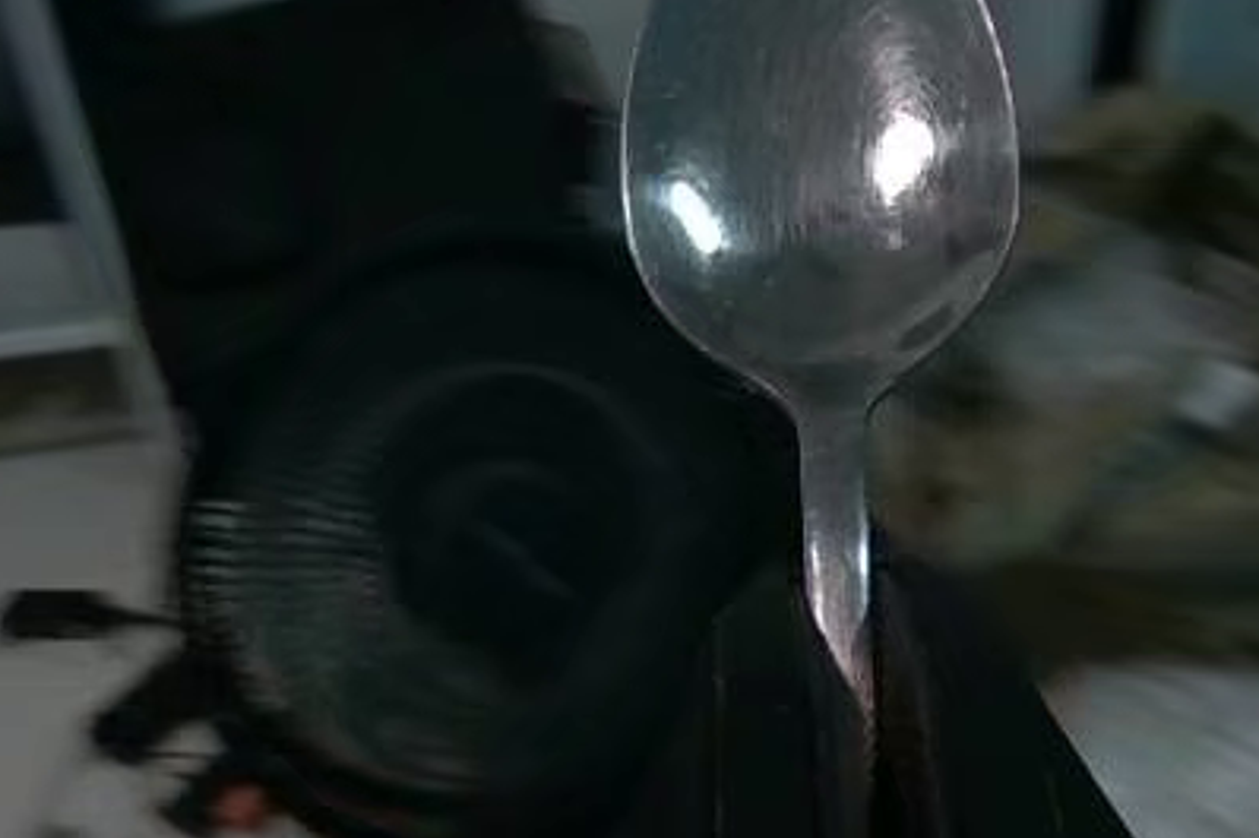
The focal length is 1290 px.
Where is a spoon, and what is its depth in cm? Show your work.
Location: (820, 102)
Opposite edges: (650, 295), (982, 295)
Size in the image = 982 − 650 = 332 px
Physical size ≈ 3.2 cm
Depth = focal length × physical size / size in the image = 1290 × 3.2 / 332 = 12.4 cm
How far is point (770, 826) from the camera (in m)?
0.074
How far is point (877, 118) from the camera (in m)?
0.118
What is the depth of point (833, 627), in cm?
10.2
